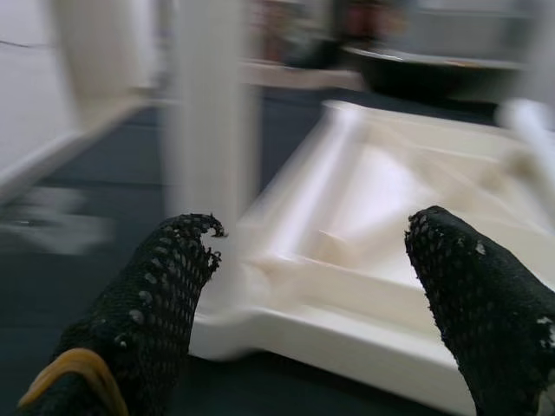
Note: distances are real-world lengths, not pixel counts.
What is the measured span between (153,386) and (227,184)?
0.108 m

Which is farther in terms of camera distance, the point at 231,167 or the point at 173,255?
the point at 231,167

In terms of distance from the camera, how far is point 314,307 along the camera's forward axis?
0.803 ft

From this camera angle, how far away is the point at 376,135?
53.0 cm

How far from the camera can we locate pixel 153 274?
7.0 centimetres

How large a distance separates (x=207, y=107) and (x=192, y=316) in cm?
9.1

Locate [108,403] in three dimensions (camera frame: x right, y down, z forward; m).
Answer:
(-0.027, 0.032, 0.057)

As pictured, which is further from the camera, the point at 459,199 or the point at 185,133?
the point at 459,199

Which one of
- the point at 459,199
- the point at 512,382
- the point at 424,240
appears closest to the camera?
the point at 512,382

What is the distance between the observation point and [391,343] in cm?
18.9

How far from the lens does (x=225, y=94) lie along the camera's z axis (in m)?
0.143

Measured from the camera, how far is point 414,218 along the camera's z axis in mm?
101

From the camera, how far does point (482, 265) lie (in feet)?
0.236

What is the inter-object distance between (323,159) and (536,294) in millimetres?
337

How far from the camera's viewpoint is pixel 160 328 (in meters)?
0.067

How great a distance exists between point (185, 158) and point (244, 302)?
87 millimetres

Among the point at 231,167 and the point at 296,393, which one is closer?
the point at 231,167

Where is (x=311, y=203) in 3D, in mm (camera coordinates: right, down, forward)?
(27, -2, 305)

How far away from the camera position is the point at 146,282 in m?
0.067

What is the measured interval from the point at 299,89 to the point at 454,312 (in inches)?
33.14

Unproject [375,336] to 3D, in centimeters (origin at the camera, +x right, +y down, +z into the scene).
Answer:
(5.1, 7.2, 19.3)

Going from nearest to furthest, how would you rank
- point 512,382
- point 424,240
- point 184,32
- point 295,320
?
1. point 512,382
2. point 424,240
3. point 184,32
4. point 295,320

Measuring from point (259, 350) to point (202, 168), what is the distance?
123mm
